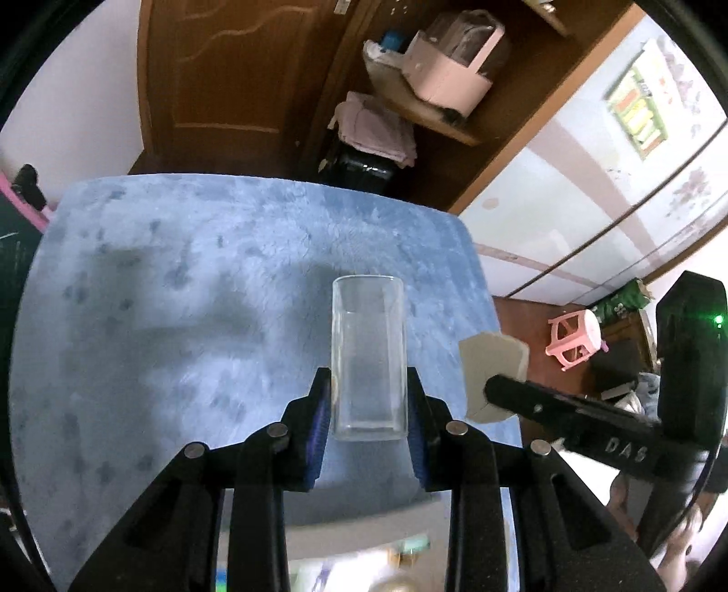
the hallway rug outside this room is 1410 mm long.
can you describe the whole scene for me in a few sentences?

a black gripper is holding a clear, see-through container over a surface covered in mottled blue. behind it there's a brown wooden door and a wooden shelf with a pink container on it. off to the right are pale patterned panels and a small pink and white stool on the floor.

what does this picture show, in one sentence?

a black two-fingered gripper holds a clear container above a blue-covered surface in a room with a wooden door and shelves.

How far does the camera sit from the tabletop at (182, 296)? Reply in plain English.

Somewhere near 230 millimetres.

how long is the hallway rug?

1410 mm

